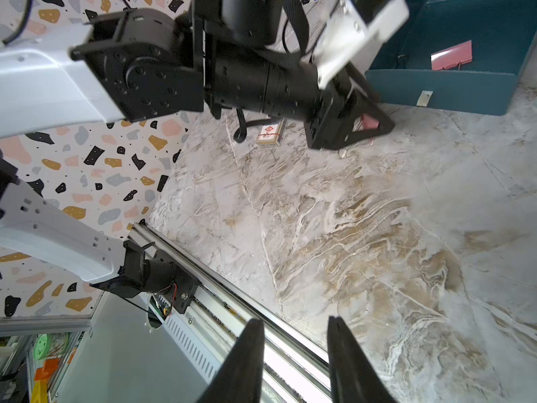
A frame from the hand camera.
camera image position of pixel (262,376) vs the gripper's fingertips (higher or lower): lower
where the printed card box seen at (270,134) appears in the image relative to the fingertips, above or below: above
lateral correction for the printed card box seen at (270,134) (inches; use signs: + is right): -2.4
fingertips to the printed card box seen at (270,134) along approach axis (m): 0.435
